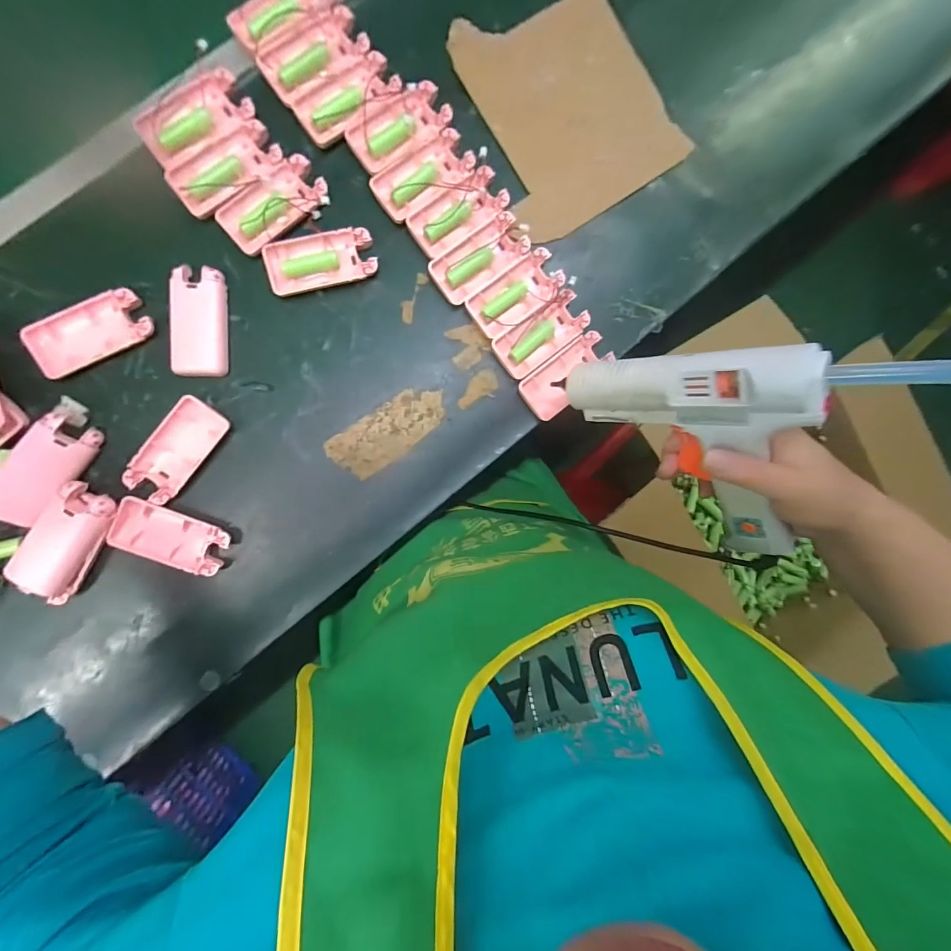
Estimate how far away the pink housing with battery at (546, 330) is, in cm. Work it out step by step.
Endpoints: (504, 367), (585, 310)
Actual span ≈ 9.6 cm
Span in pixels = √((585 - 504)² + (367 - 310)²) = 99 px
Focal length ≈ 410 px
Depth = focal length · actual span / span in pixels = 410 · 9.6 / 99 = 39.8 cm
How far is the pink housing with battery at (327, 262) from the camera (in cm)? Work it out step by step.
Endpoints: (264, 267), (372, 244)
Actual span ≈ 10.1 cm
Span in pixels = √((372 - 264)² + (267 - 244)²) = 110 px
Depth = focal length · actual span / span in pixels = 410 · 10.1 / 110 = 37.6 cm
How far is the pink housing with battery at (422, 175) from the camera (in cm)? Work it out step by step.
Endpoints: (384, 210), (469, 150)
Actual span ≈ 9.7 cm
Span in pixels = √((469 - 384)² + (210 - 150)²) = 104 px
Depth = focal length · actual span / span in pixels = 410 · 9.7 / 104 = 38.2 cm
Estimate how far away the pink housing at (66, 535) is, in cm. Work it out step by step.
Endpoints: (87, 484), (19, 591)
Actual span ≈ 10.7 cm
Span in pixels = √((87 - 19)² + (591 - 484)²) = 127 px
Depth = focal length · actual span / span in pixels = 410 · 10.7 / 127 = 34.5 cm
